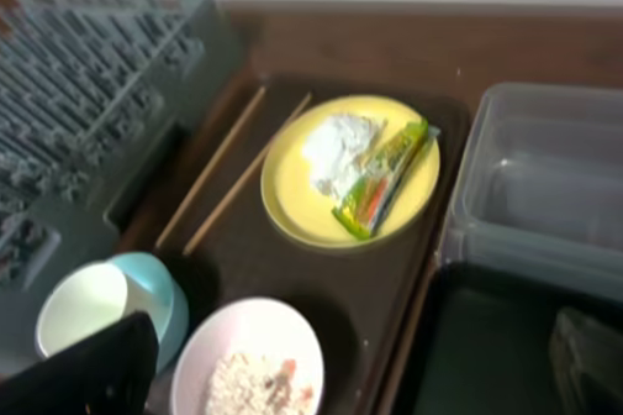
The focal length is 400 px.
Tell the distance of the fingers tips to the yellow plate seen at 297,206.
a. 153 millimetres b. 327 millimetres c. 72 millimetres
=> b. 327 millimetres
How far would my fingertips travel in a straight line to get to the white bowl seen at 257,327?
a. 656 millimetres b. 1035 millimetres c. 263 millimetres d. 415 millimetres
=> c. 263 millimetres
